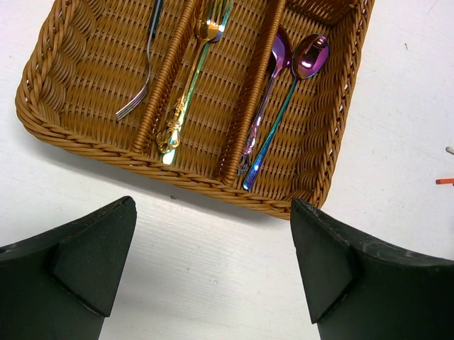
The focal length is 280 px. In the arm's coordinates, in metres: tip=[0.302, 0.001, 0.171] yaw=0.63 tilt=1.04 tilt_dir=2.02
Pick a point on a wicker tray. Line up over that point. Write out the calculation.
Wicker tray: pixel (86, 69)
Spot straight below the gripper: (173, 206)
Error right in the image ≈ -0.095 m
Error up in the image ≈ 0.139 m
Image right, in the arm's axes = (cos(yaw), sin(yaw)) = (cos(0.63), sin(0.63)) = (0.808, 0.589)
Image up, in the arm's axes = (-sin(yaw), cos(yaw)) = (-0.589, 0.808)
Move = error right × image right + error up × image up = -0.095 × (0.808, 0.589) + 0.139 × (-0.589, 0.808) = (-0.159, 0.056) m
New position = tip + move = (0.302, 0.001) + (-0.159, 0.056) = (0.143, 0.057) m
Distance to move = √((-0.159)² + 0.056²) = 0.169 m
Lined up before the move (within 0.02 m)? 0.169 ≥ 0.02, so no
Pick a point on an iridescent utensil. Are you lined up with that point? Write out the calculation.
Iridescent utensil: pixel (311, 52)
Spot straight below the gripper: (173, 206)
Error right in the image ≈ 0.149 m
Error up in the image ≈ 0.181 m
Image right, in the arm's axes = (cos(yaw), sin(yaw)) = (cos(0.63), sin(0.63)) = (0.808, 0.589)
Image up, in the arm's axes = (-sin(yaw), cos(yaw)) = (-0.589, 0.808)
Move = error right × image right + error up × image up = 0.149 × (0.808, 0.589) + 0.181 × (-0.589, 0.808) = (0.014, 0.234) m
New position = tip + move = (0.302, 0.001) + (0.014, 0.234) = (0.316, 0.235) m
Distance to move = √(0.014² + 0.234²) = 0.234 m
Lined up (within 0.02 m)? 0.234 ≥ 0.02, so no
